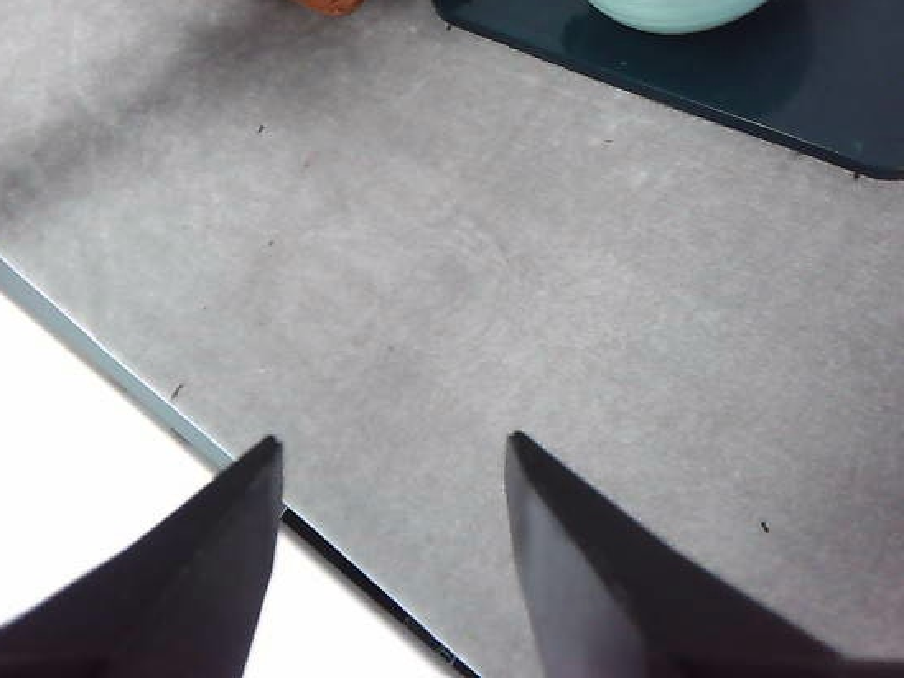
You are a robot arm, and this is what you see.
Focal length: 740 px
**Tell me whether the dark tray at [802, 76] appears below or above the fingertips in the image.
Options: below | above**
above

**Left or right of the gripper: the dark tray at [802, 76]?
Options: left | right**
right

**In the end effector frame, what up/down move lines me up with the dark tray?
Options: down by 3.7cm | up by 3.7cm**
up by 3.7cm

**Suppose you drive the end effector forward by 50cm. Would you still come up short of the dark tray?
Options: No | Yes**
No

